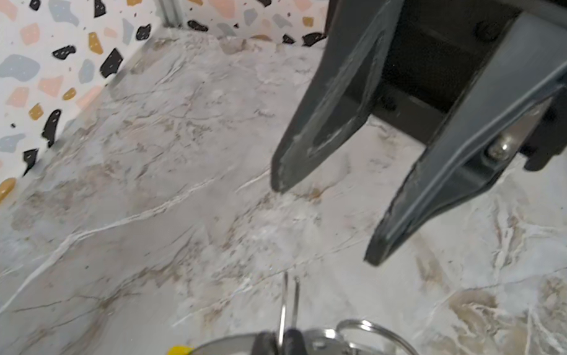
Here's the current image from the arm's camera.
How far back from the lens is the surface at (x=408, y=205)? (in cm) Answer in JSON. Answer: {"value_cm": 11.1}
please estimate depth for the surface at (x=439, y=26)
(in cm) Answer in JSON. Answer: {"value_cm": 14.3}
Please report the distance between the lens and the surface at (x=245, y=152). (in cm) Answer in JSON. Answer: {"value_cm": 56.1}
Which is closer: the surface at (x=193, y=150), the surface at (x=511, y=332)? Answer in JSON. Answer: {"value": "surface at (x=511, y=332)"}
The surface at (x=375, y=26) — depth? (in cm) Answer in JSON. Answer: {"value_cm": 13.3}
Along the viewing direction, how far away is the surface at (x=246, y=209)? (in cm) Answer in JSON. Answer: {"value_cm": 50.7}
